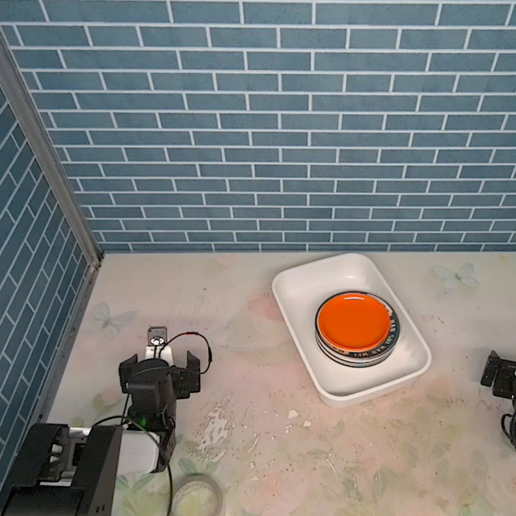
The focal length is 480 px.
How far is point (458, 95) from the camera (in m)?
0.961
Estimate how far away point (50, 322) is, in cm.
108.2
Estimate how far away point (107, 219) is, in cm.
121.5
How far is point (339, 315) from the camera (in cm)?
105.5
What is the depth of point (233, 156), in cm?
106.8
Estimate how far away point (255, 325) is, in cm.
111.0
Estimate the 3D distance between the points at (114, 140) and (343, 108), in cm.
49.4
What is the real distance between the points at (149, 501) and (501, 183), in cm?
100.7
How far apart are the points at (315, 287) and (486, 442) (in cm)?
50.0
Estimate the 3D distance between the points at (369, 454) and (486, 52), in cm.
78.5
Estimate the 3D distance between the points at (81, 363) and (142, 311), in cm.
17.4
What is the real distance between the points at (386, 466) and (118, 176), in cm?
86.2
